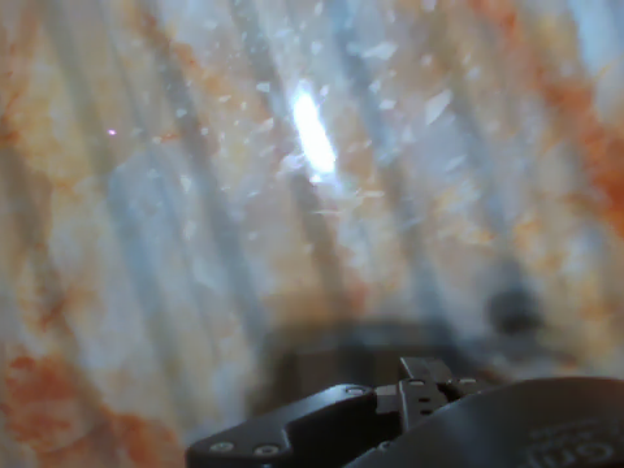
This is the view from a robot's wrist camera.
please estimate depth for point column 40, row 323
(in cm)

about 30.0 cm

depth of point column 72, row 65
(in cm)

about 29.7 cm

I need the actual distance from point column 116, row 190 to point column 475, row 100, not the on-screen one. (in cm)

about 18.8 cm

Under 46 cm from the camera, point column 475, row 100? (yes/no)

yes

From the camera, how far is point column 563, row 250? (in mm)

about 304 mm

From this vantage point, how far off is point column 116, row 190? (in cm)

about 29.9 cm

